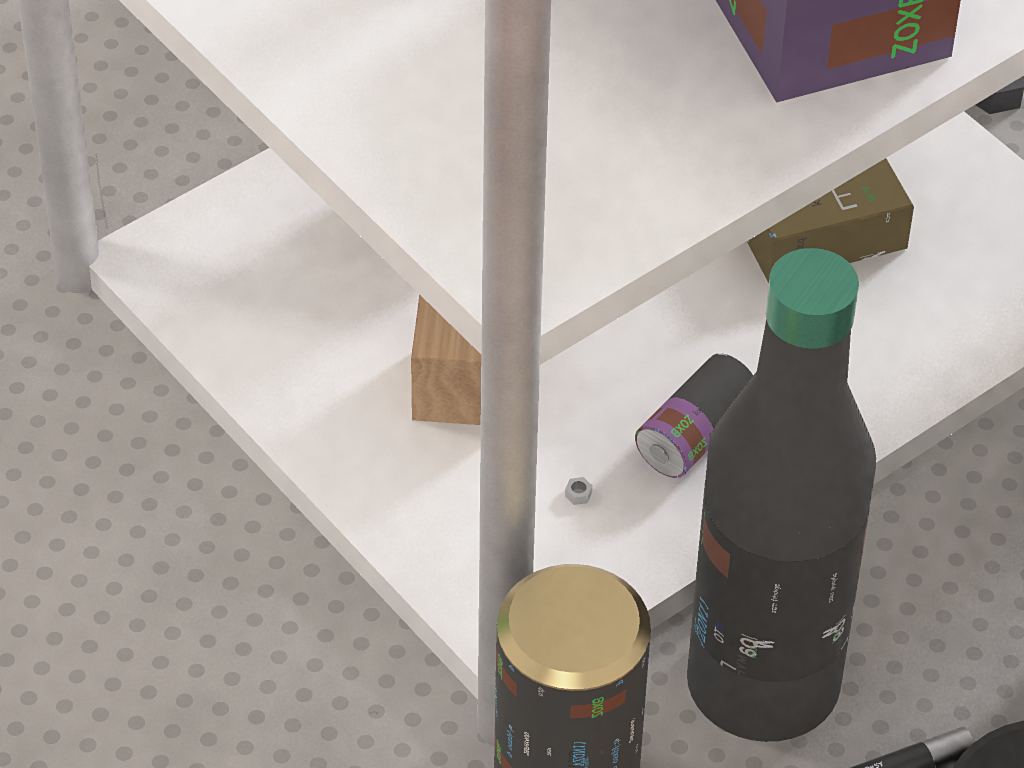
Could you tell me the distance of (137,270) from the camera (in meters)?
1.388

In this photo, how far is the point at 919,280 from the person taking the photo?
139.1 cm

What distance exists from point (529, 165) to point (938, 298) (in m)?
0.414

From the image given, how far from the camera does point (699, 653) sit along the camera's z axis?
4.082 ft

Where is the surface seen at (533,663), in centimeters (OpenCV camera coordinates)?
(0.7, 9.5, 111.8)

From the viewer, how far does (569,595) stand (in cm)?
113.5

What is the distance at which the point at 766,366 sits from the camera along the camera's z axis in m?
1.124

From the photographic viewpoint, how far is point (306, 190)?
141.9 cm

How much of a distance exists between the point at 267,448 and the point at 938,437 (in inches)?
10.82

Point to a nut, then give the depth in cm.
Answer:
[578, 485], 131.5 cm

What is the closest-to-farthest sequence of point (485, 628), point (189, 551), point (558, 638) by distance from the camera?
point (558, 638), point (485, 628), point (189, 551)

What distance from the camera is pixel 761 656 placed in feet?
3.989

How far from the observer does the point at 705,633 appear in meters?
1.230

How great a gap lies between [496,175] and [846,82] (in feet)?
0.676

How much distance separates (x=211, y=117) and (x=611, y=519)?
29.3 centimetres

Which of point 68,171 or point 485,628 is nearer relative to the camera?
point 485,628

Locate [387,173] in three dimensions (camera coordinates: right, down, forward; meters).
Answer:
(-0.043, -0.073, 1.144)

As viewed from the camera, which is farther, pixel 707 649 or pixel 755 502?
pixel 707 649
